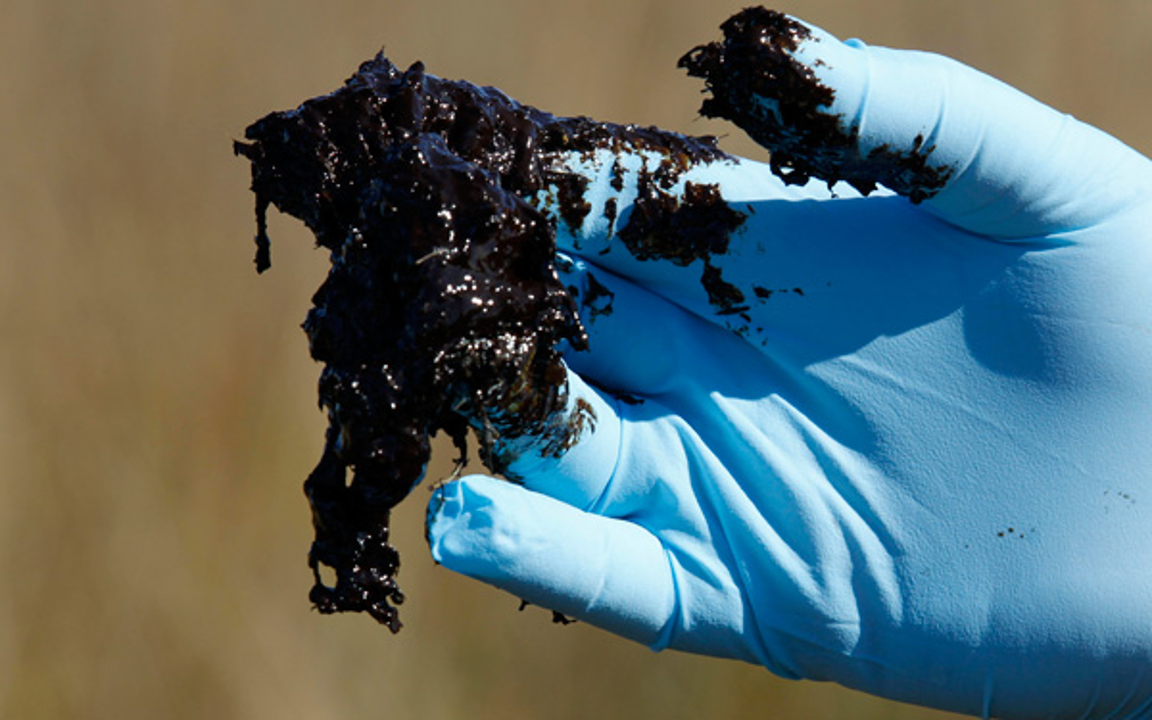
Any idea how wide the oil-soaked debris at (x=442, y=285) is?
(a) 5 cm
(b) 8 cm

b

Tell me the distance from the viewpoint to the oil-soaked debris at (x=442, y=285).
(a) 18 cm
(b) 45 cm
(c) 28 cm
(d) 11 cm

c

